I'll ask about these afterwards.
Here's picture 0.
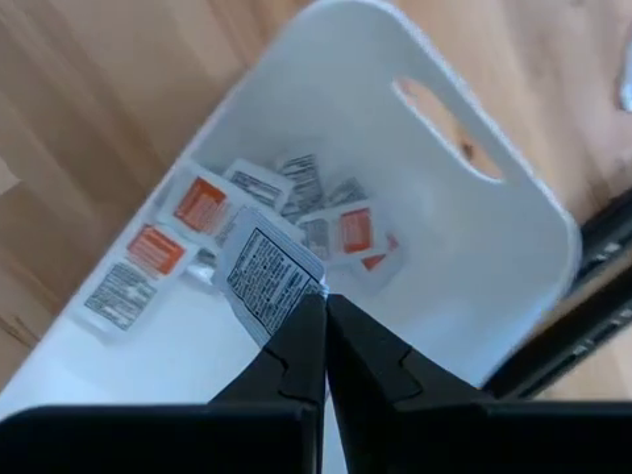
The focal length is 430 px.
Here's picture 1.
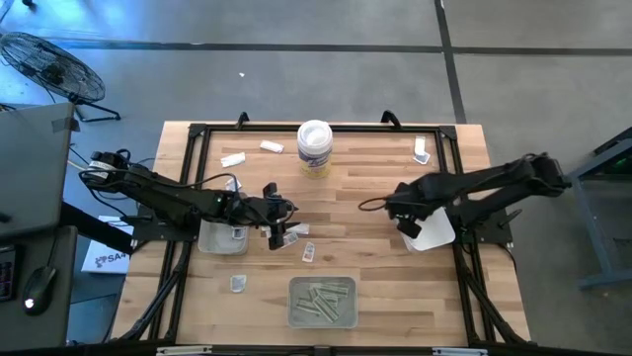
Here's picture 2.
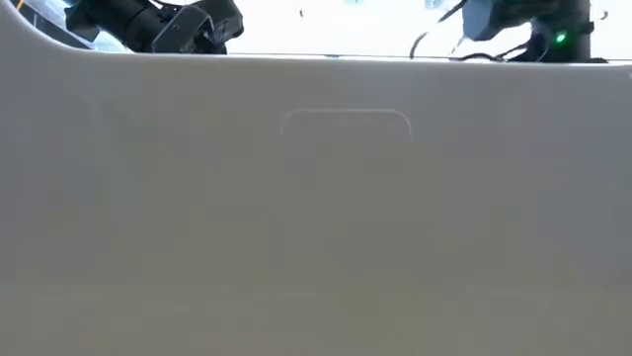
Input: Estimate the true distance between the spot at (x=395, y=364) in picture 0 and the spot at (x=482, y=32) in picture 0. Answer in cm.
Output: Approximately 20.2 cm.
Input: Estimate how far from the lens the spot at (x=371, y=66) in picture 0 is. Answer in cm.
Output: Approximately 19.9 cm.
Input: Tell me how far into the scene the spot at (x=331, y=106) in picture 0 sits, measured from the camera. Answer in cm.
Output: Approximately 19.8 cm.
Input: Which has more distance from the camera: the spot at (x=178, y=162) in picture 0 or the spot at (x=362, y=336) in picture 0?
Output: The spot at (x=178, y=162) in picture 0.
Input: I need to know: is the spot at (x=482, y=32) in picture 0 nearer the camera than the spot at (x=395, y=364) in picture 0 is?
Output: Nope.
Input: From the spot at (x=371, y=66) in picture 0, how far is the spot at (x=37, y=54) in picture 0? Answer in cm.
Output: Approximately 14.0 cm.
